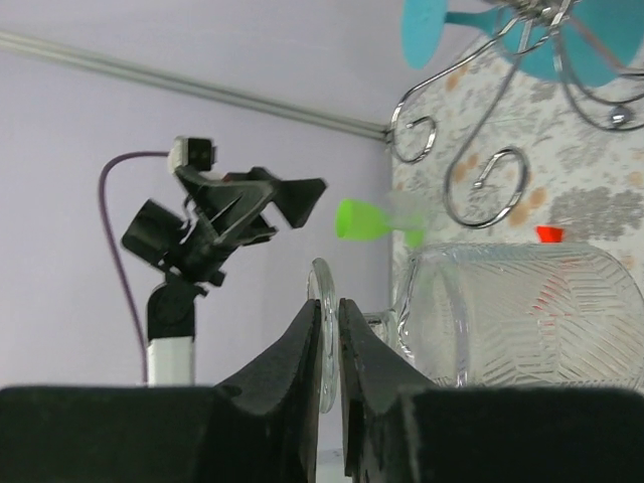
Prompt: Give me the range from the camera to the point at (604,186). [cm] Roughly is fine. Spell it out.
Response: Fifty-two centimetres.

Prompt: How far does the point at (389,103) lie from the point of view of this shot in cm? Roughly is fine. Spell it out.
Response: One hundred five centimetres.

Prompt: Roughly how far is the point at (389,103) from the point at (604,186) in the actual scene in cm? Roughly is fine. Spell it out.
Response: Sixty-two centimetres.

Prompt: How much more distant than the point at (439,323) is the point at (116,174) in cm? Roughly is fine. Spell it out.
Response: Seventy-seven centimetres.

Prompt: Camera-to-point at (471,73) range in cm? Roughly is fine. Spell it out.
Response: Eighty-one centimetres.

